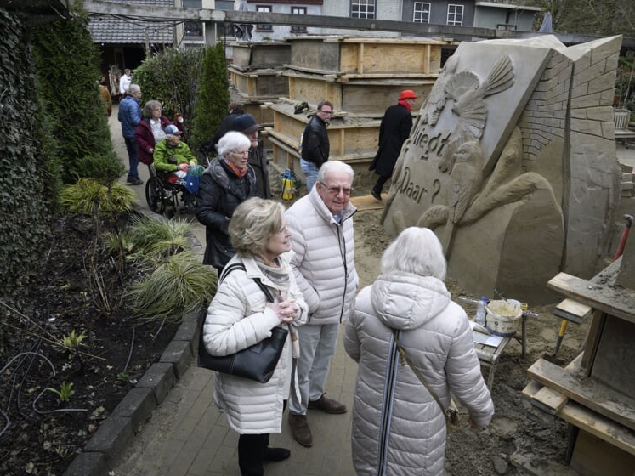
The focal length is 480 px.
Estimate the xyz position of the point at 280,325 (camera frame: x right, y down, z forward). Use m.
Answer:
(-0.19, 0.46, 2.54)

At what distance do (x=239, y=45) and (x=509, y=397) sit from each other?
1150cm

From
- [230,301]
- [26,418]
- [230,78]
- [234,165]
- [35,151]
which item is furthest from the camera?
[230,78]

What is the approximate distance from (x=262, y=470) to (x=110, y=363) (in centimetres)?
191

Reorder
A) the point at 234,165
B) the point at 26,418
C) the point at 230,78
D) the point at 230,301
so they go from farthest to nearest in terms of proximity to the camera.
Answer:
the point at 230,78 → the point at 234,165 → the point at 26,418 → the point at 230,301

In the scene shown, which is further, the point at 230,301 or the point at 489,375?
the point at 489,375

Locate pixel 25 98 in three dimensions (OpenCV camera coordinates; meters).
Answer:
(-3.74, -1.79, 6.27)

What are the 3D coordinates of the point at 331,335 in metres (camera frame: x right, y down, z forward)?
(0.10, 0.72, 3.55)

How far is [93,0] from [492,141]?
7073 mm

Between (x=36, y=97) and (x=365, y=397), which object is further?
(x=36, y=97)

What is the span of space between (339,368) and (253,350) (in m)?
2.21

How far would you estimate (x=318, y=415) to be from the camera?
3823 millimetres

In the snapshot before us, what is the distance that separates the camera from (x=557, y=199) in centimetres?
489

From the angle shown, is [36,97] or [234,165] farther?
[36,97]

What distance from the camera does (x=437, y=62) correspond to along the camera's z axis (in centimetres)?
1011

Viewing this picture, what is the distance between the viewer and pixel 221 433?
11.9 feet

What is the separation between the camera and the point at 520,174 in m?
5.01

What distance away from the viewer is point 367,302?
2.43 meters

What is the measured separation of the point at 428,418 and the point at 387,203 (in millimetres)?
5130

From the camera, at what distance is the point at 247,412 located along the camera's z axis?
2.53 meters

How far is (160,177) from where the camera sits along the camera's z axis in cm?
791

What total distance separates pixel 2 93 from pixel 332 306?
3977 millimetres

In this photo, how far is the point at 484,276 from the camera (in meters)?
5.25
